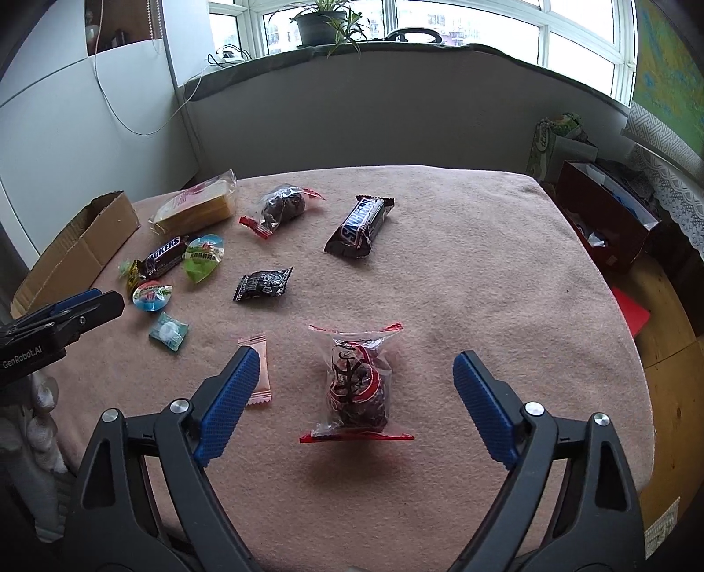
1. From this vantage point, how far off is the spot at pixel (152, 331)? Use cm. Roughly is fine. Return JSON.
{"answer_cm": 18}
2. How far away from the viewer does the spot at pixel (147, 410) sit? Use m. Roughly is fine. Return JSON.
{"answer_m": 0.14}
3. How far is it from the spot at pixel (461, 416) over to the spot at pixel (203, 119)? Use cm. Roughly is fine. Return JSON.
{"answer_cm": 94}
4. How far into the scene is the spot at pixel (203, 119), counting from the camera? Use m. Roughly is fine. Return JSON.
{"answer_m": 0.65}
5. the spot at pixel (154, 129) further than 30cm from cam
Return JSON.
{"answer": true}
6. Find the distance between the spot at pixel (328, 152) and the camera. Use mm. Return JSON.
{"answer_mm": 741}
